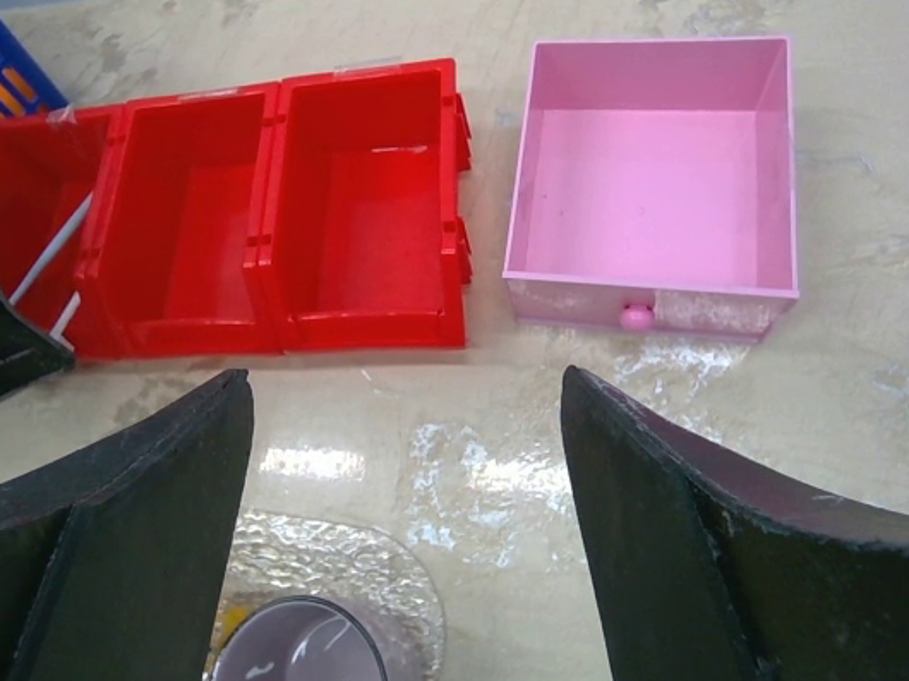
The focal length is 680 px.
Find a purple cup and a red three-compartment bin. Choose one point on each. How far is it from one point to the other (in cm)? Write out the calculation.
Purple cup: at (302, 650), depth ≈ 35.6 cm
Red three-compartment bin: at (268, 215), depth ≈ 41.6 cm
Difference in the image plane ≈ 24.1 cm
Depth difference = 41.6 - 35.6 = 6.0 cm
Distance = sqrt(difference in the image plane^2 + depth difference^2) = sqrt(24.1^2 + 6.0^2) = 24.8 cm
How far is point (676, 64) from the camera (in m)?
0.426
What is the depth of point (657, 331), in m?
0.414
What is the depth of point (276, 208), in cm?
41.6
